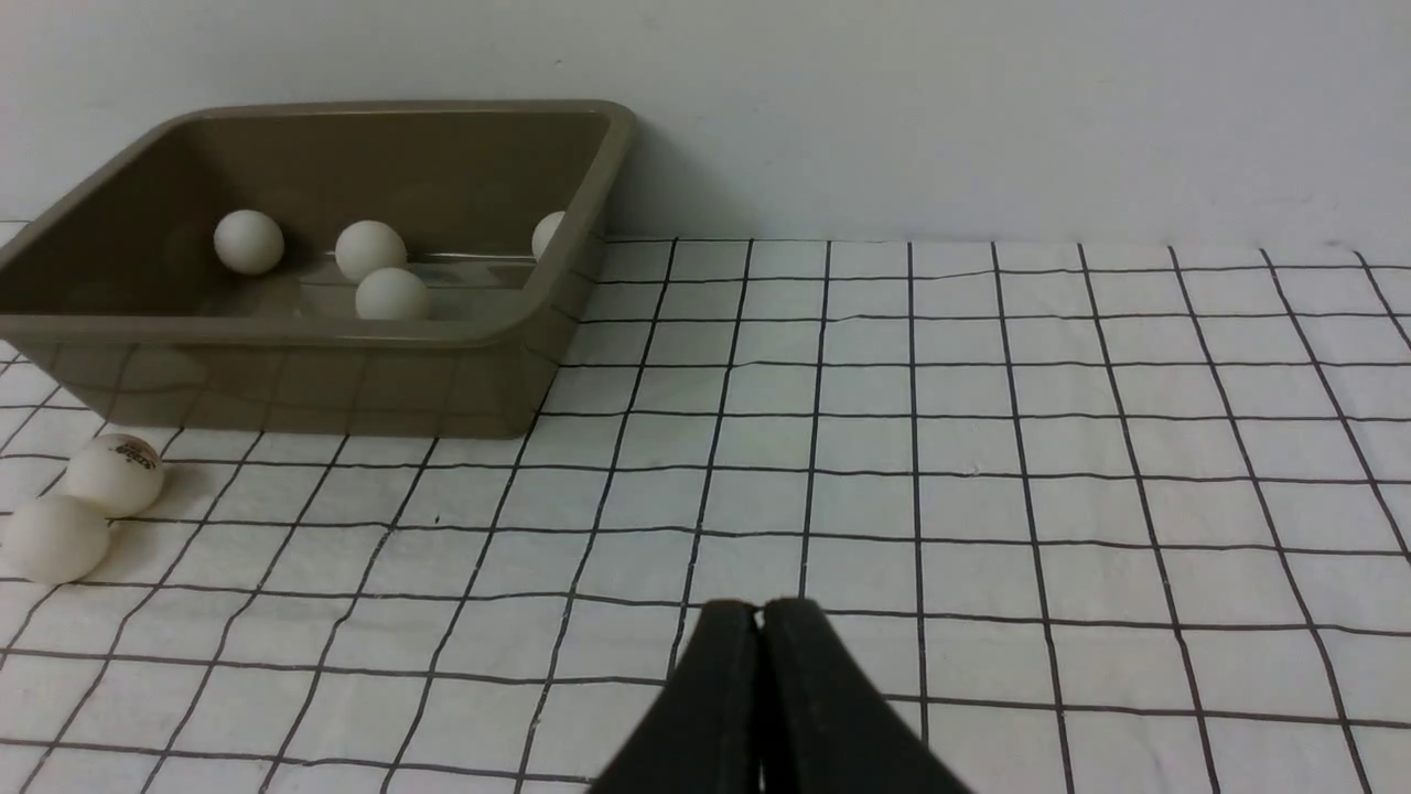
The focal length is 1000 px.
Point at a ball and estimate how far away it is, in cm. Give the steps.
Position in the image: (247, 233)
Edge pixels: (249, 210), (249, 275)
Size in pixels = 275 - 210 = 65 px
True size: about 4.0 cm
Depth = focal length * true size / size in pixels = 1000 * 4.0 / 65 = 61.5 cm
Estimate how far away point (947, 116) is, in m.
0.55
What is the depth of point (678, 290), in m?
0.59
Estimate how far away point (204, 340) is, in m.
0.44
